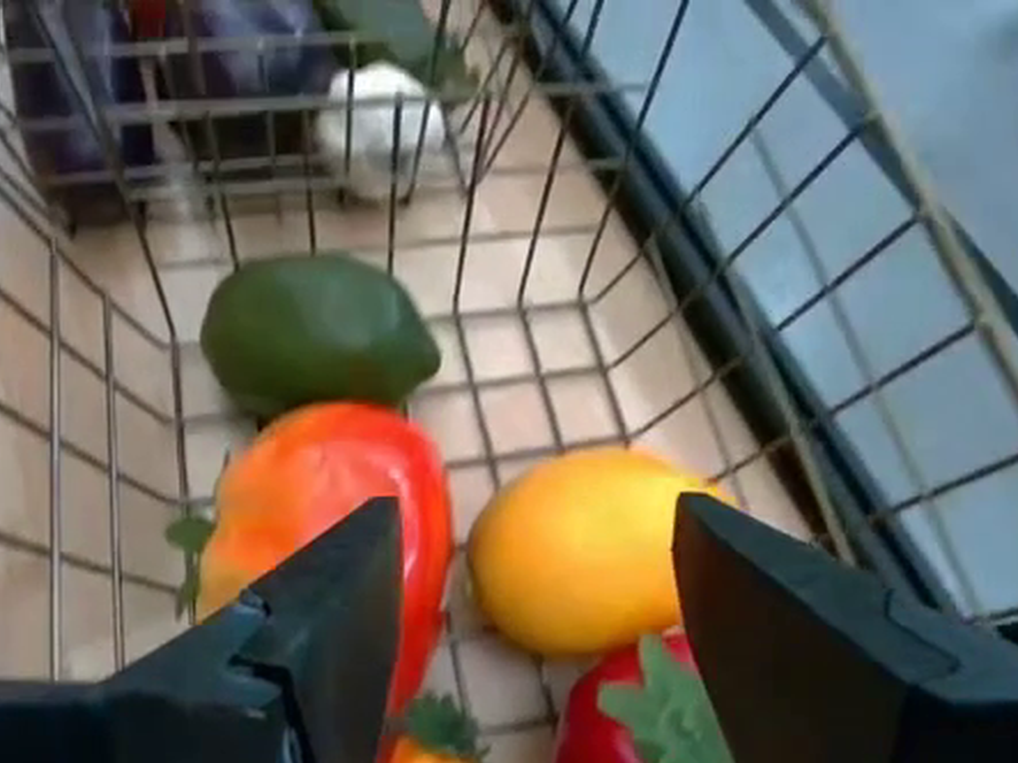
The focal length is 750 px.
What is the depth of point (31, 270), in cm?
26.9
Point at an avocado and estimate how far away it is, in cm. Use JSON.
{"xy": [313, 334], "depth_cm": 22.1}
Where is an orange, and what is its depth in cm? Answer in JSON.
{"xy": [575, 527], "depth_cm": 20.5}
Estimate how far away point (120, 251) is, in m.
0.277
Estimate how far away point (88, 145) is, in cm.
25.7
